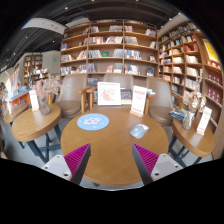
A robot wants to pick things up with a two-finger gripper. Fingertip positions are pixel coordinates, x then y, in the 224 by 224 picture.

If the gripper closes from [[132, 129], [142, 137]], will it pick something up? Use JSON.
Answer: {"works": true}

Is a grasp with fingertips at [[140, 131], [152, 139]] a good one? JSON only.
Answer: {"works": false, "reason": "finger_hits_object"}

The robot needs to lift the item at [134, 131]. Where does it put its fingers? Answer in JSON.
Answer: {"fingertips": [[131, 128], [144, 137]]}

